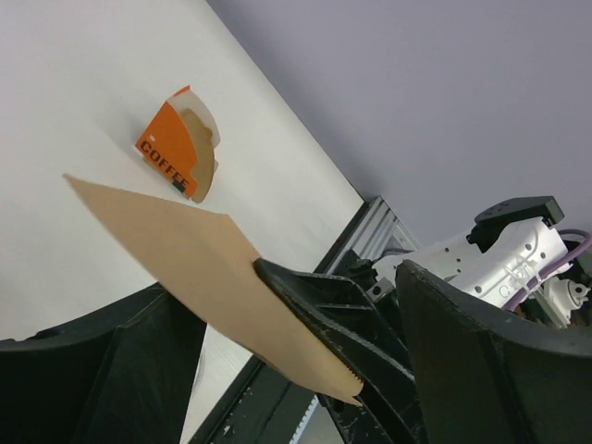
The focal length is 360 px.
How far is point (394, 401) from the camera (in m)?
0.175
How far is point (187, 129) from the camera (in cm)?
54.3
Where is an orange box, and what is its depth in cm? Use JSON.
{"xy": [178, 143], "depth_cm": 56.3}
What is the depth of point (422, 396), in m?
0.114
